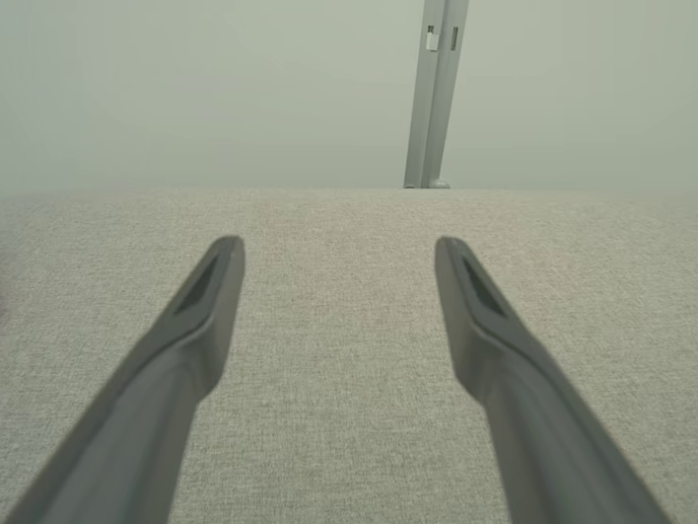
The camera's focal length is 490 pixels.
**Question:** I need to know which is nearer the camera, the spot at <10, 412> or the spot at <278, 232>.
**Answer:** the spot at <10, 412>

**Question:** I need to know which is nearer the camera, the spot at <310, 400> or the spot at <650, 34>.
**Answer:** the spot at <310, 400>

**Question:** I need to know which is nearer the camera, the spot at <166, 130> or the spot at <57, 419>.
**Answer:** the spot at <57, 419>

**Question:** How far is the spot at <526, 227> from where the picture was taken?
**Answer:** 43.6 cm

**Question:** How far is it from the spot at <650, 34> over to the spot at <166, 130>?
**Answer:** 79.8 cm

